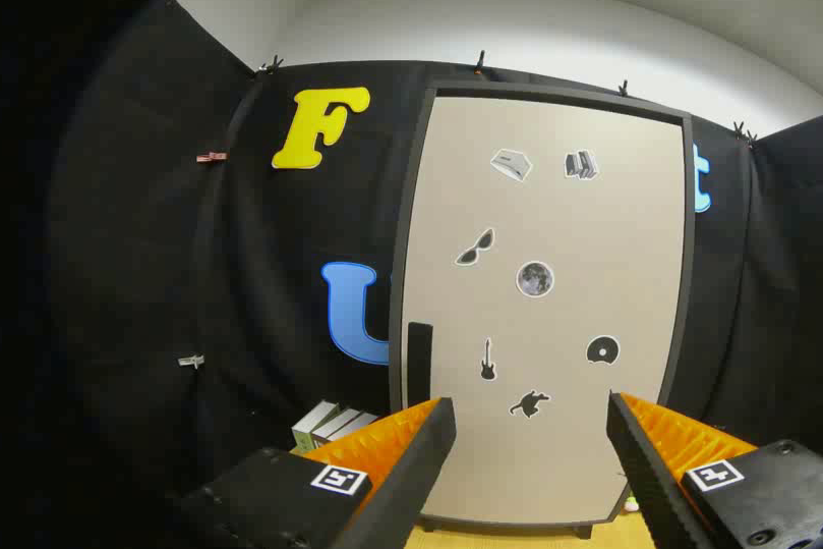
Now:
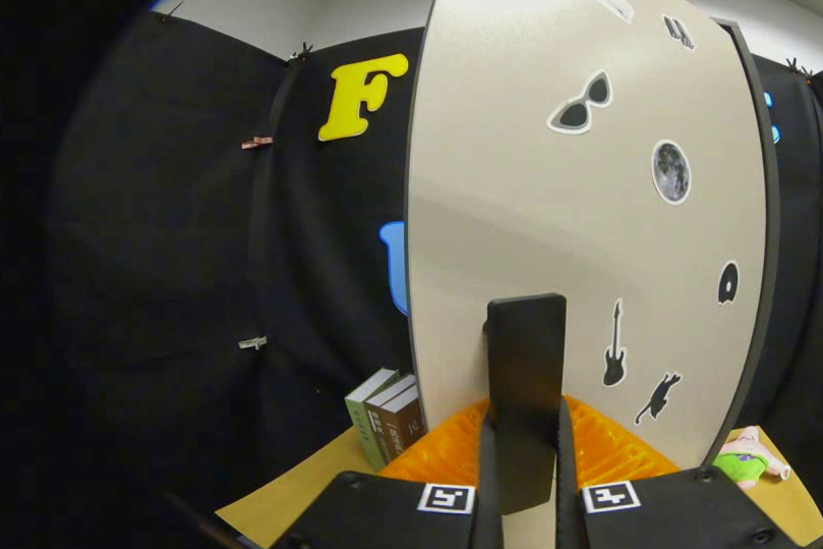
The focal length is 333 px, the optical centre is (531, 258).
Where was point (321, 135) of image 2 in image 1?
[275, 162]
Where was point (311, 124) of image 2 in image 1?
[267, 148]
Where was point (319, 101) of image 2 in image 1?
[278, 124]
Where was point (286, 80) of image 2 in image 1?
[250, 94]
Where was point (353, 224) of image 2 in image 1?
[298, 257]
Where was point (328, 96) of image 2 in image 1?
[287, 120]
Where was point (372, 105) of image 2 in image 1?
[329, 139]
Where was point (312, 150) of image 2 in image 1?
[264, 176]
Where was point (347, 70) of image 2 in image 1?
[310, 96]
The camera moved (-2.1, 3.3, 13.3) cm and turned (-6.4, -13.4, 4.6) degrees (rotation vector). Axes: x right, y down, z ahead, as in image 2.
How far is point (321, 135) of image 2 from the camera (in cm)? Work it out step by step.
In image 1: (275, 162)
Lens distortion: too large to triangulate
Depth ≈ 74.5 cm
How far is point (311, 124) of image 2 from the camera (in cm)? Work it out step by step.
In image 1: (267, 148)
Lens distortion: too large to triangulate
Depth ≈ 74.3 cm
